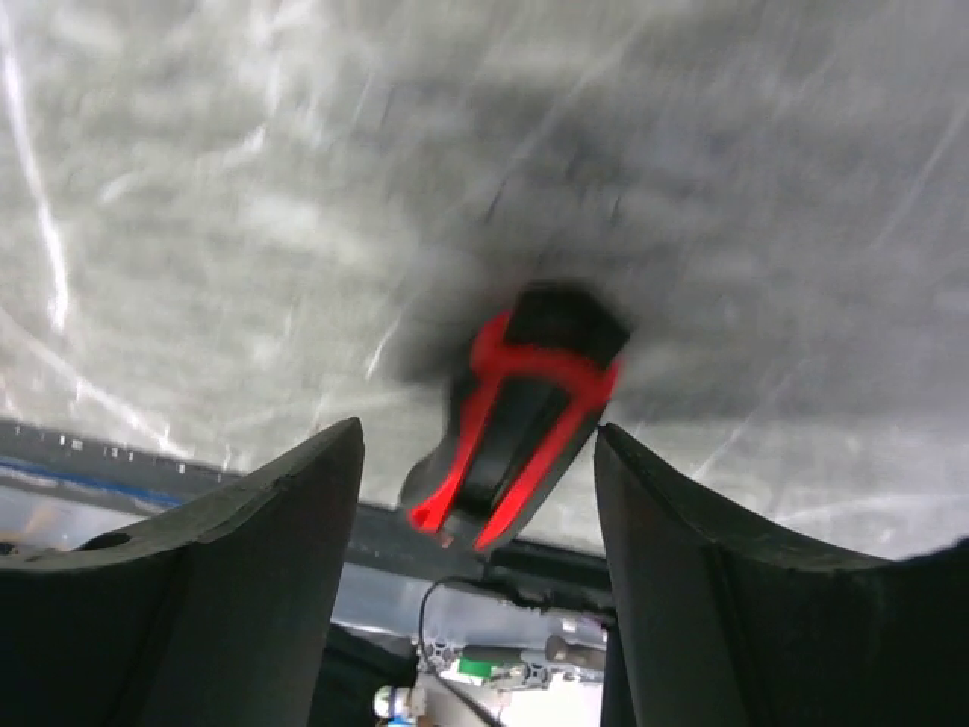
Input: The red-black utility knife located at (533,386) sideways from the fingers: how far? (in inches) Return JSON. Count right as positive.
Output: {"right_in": 0.5}
